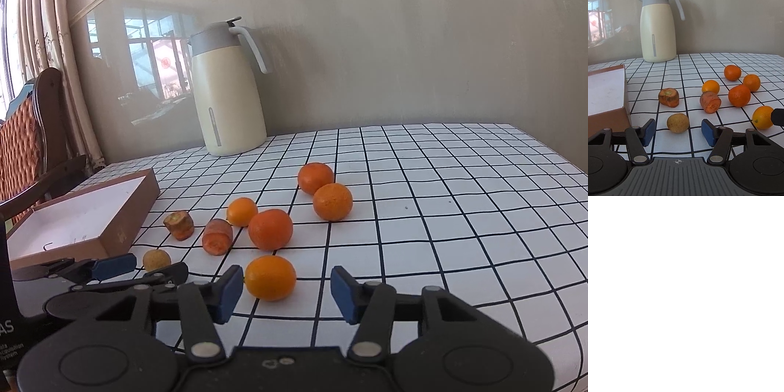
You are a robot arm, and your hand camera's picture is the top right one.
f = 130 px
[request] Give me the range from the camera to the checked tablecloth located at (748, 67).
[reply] 0.376 m
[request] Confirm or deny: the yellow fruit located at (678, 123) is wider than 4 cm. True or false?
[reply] False
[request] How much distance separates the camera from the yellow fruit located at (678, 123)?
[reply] 0.155 m
